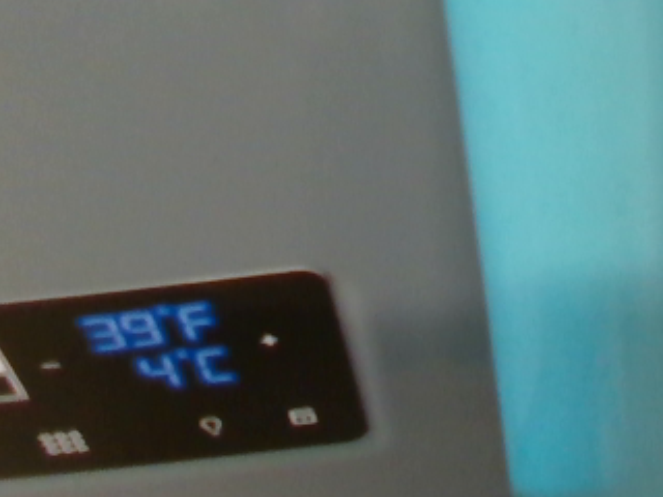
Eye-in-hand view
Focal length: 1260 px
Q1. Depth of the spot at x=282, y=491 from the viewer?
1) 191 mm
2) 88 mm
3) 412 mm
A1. 1

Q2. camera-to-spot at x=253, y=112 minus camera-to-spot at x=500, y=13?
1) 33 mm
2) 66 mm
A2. 1

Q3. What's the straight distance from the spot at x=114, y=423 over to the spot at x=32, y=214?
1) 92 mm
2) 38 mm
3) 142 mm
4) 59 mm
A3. 2

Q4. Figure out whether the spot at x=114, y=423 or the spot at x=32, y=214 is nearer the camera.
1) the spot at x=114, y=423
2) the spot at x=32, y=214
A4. 2

